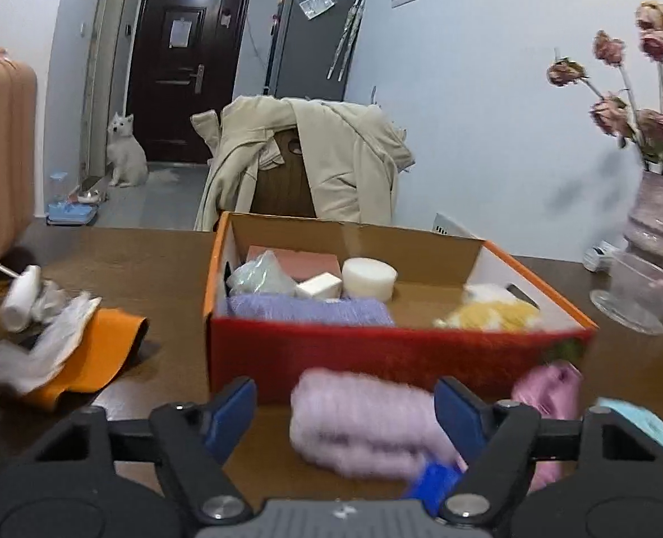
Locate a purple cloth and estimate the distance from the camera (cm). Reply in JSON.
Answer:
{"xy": [310, 309], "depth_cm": 33.1}

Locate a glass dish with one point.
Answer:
(635, 295)

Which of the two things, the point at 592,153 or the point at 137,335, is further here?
the point at 592,153

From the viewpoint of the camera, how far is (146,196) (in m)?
3.095

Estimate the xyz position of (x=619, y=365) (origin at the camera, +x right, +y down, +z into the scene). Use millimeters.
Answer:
(341, 113, 402)

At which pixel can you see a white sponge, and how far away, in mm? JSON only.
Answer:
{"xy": [369, 278], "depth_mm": 441}

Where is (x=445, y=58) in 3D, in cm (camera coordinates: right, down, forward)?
(46.9, -88.9, 155.2)

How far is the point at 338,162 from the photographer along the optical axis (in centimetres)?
108.0

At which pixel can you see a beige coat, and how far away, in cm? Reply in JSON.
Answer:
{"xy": [310, 161], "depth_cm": 106.3}

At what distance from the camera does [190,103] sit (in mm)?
4049

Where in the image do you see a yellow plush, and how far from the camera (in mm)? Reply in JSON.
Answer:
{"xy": [495, 312], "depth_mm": 356}

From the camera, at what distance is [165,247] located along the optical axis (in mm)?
498

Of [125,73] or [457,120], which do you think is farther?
[125,73]

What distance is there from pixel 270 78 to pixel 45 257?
2.658 metres

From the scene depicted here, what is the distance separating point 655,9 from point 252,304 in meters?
0.787

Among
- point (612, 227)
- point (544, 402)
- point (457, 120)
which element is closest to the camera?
point (544, 402)

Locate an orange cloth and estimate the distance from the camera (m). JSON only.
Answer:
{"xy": [103, 348], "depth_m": 0.280}

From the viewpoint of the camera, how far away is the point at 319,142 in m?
1.060

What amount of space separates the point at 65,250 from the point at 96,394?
277mm

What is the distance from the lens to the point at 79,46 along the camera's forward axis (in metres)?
2.250

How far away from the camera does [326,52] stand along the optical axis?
2677 mm

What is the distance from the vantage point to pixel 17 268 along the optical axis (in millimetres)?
383

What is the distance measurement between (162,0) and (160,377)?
463.1 cm
